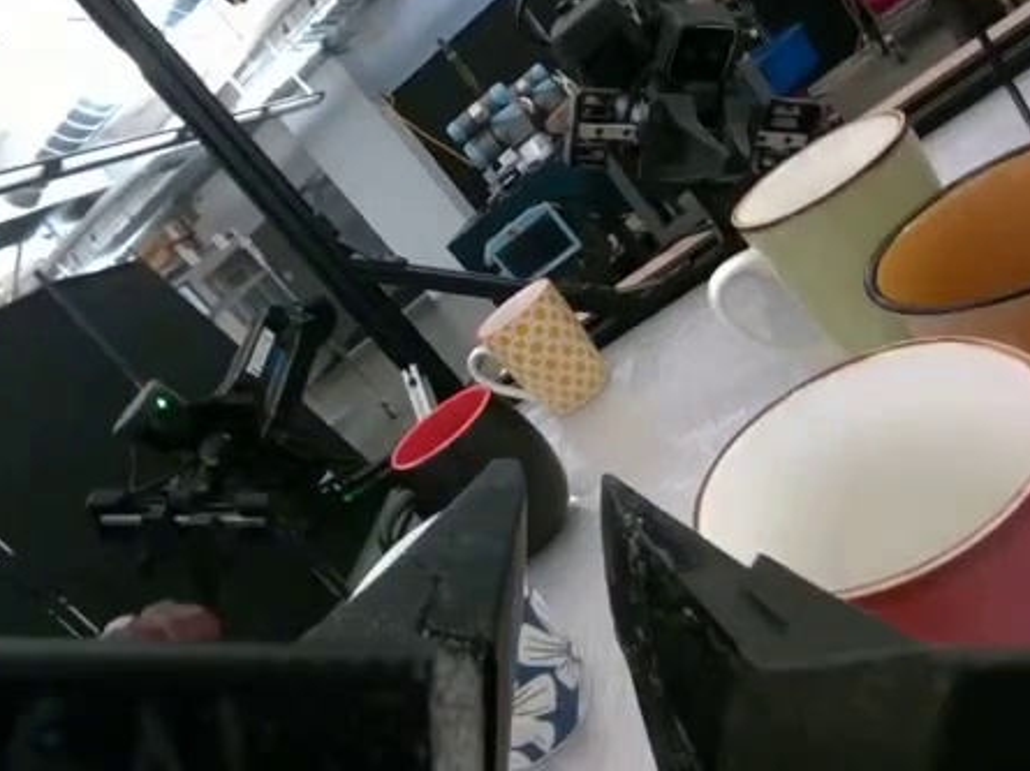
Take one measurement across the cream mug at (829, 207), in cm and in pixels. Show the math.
Physical span ≈ 11.3 cm
Opposite edges: (804, 333), (847, 125)
Span in the image = √((847 − 804)² + (333 − 125)²) = 212 px
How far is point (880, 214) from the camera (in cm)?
34.8
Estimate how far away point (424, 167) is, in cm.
449.4
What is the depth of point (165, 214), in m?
4.16
